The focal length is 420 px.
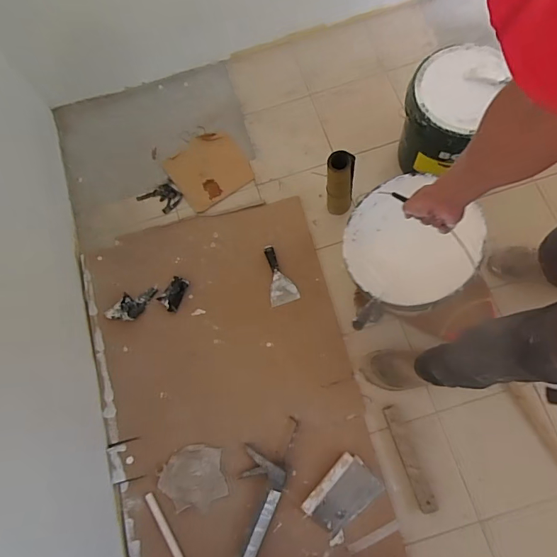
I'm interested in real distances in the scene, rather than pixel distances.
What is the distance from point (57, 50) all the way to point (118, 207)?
1.896ft

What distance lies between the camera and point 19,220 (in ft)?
4.975

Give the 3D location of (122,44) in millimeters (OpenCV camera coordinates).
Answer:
(-594, -888, 1595)

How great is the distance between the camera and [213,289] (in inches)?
57.22

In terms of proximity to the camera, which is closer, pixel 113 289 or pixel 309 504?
pixel 309 504

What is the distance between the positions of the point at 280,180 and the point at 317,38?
2.270 ft

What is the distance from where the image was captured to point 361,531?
1227 millimetres

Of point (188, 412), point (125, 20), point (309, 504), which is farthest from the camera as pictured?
point (125, 20)

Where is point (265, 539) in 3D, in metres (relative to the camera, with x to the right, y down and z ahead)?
(-0.037, 0.744, 1.195)

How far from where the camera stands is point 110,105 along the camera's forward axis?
179.9 cm

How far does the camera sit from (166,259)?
4.951ft

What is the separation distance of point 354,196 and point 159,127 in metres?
0.837

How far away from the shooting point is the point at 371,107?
1636 mm

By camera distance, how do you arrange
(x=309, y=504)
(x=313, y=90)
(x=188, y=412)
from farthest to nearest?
(x=313, y=90), (x=188, y=412), (x=309, y=504)

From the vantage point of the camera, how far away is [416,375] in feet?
4.166

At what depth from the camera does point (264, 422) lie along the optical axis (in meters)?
1.318

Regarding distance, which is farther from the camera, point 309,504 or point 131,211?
point 131,211

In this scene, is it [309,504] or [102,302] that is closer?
[309,504]

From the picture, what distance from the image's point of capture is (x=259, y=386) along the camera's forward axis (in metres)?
1.360

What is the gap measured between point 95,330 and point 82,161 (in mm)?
749

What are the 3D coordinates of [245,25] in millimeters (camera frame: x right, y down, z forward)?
(-136, -1045, 1730)

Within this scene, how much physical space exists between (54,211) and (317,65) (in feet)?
3.951

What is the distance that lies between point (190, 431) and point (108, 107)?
137.6 cm
